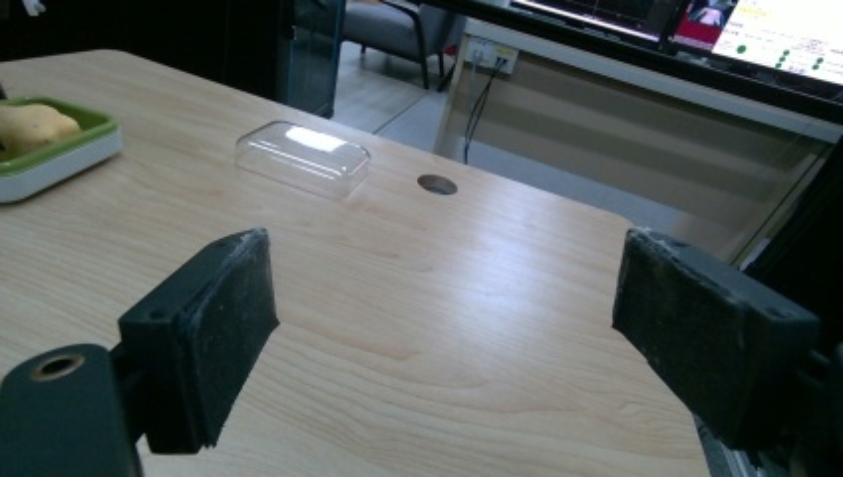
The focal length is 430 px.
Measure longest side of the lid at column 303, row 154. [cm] Approximately 13.8 cm
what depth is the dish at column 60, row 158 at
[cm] Approximately 34.9 cm
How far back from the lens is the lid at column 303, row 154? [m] Approximately 0.462 m
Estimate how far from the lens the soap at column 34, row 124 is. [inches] Approximately 14.3 in
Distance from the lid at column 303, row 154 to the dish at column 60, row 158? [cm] Approximately 20.3 cm
